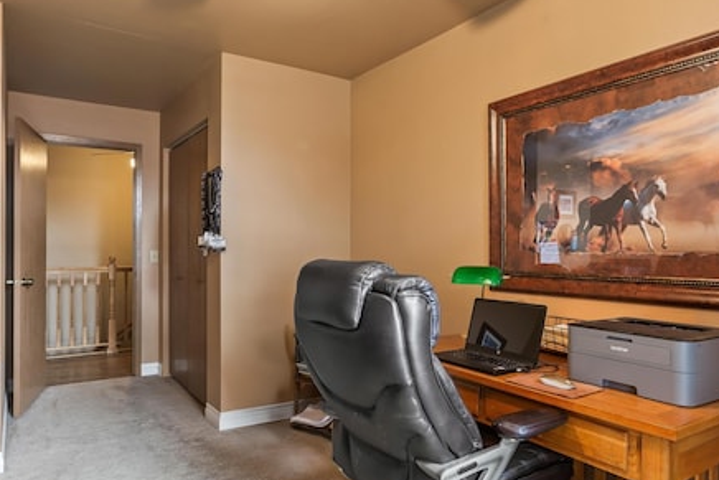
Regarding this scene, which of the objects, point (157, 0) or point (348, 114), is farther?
point (348, 114)

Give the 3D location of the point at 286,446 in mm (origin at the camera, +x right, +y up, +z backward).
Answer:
(-456, -1245, -2970)

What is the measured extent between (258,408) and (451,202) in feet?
6.28

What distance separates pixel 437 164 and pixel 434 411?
6.26 feet

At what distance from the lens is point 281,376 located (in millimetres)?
3488

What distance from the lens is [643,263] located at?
2079 millimetres

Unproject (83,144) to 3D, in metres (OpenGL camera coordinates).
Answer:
(-2.47, 0.85, -4.13)

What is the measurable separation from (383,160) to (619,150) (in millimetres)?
1606

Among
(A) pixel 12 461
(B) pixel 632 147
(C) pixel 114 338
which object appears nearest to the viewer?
(B) pixel 632 147

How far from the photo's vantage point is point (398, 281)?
1333mm

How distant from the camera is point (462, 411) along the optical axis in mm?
1421

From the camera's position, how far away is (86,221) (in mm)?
5716

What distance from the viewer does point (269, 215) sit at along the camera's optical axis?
134 inches

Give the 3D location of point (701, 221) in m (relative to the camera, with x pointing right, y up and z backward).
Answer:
(1.25, 0.07, -1.91)

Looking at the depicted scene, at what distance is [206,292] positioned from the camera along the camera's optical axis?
137 inches

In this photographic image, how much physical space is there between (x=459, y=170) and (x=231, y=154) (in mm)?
1497

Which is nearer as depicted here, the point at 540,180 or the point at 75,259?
the point at 540,180

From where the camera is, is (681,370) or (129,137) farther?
(129,137)

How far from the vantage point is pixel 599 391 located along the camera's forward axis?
5.45 feet

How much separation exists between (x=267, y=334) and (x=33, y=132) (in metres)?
2.30

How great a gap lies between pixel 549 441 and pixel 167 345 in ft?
12.3

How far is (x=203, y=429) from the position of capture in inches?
126

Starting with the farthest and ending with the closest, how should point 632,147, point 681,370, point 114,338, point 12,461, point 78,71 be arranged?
point 114,338 > point 78,71 > point 12,461 > point 632,147 > point 681,370
